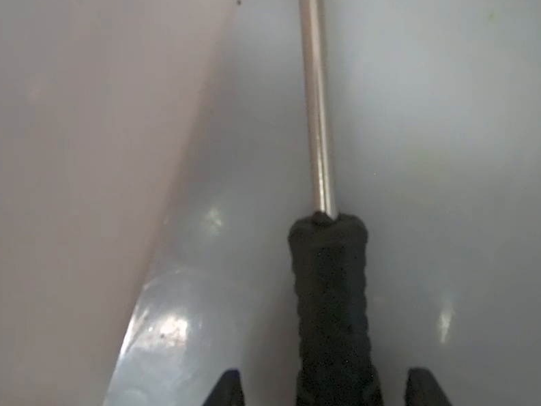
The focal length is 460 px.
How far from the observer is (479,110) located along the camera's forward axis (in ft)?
0.309

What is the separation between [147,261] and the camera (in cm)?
10.9

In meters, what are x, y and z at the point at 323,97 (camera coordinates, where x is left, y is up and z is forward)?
(-0.012, 0.021, 0.096)

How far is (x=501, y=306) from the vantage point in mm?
103

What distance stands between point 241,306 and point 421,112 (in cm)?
5.7

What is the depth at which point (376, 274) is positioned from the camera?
0.343 feet

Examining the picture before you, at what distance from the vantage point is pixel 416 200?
0.329 feet

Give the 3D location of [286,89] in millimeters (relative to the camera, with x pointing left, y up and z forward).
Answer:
(-4, 23, 98)

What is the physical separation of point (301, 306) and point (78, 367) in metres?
0.056

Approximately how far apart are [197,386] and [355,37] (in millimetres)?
82

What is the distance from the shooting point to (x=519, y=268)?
0.101 m

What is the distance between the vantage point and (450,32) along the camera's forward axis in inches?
3.59

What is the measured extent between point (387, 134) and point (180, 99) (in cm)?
4.5

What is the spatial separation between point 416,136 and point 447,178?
0.011 metres

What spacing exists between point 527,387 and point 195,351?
7.7 centimetres

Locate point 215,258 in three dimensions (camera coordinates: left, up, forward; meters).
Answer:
(0.012, -0.011, 0.107)

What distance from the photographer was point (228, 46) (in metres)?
0.097

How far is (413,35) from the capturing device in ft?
0.303
